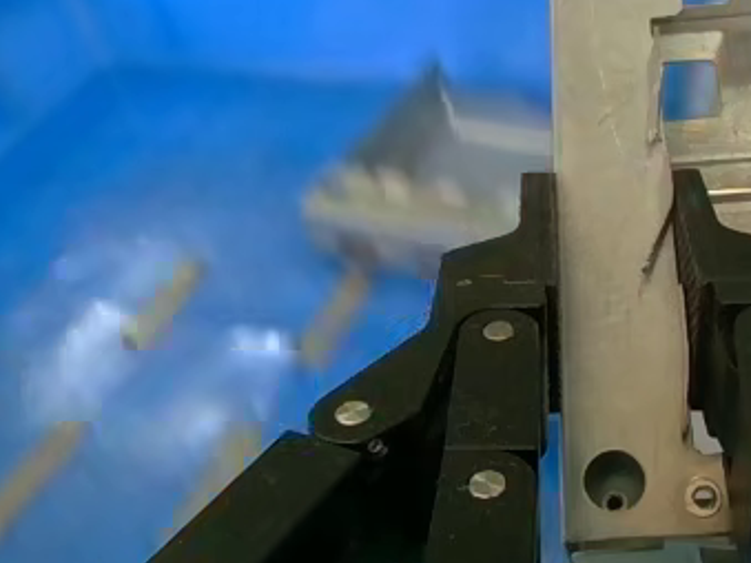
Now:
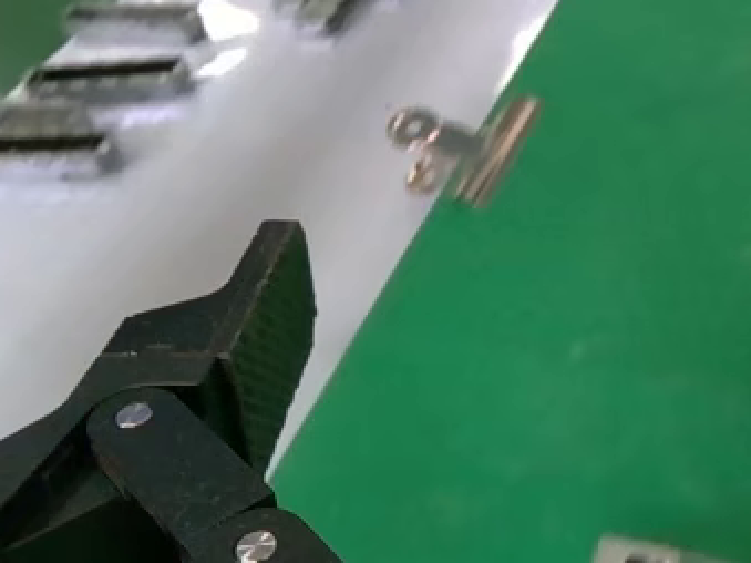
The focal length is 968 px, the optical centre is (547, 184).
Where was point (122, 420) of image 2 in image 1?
on the gripper
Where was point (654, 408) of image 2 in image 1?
out of view
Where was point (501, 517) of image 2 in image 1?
out of view
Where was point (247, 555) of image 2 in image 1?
on the gripper
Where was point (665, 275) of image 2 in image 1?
out of view
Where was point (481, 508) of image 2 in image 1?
out of view
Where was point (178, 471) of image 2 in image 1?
on the gripper
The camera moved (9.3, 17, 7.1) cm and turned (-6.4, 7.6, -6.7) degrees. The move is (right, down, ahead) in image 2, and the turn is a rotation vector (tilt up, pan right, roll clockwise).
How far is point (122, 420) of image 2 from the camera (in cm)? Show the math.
In image 1: it moves with the camera, so can't triangulate
Estimated depth ~ 10.7 cm
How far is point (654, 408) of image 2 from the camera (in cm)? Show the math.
In image 1: out of view, so can't triangulate
Estimated depth ~ 34.2 cm
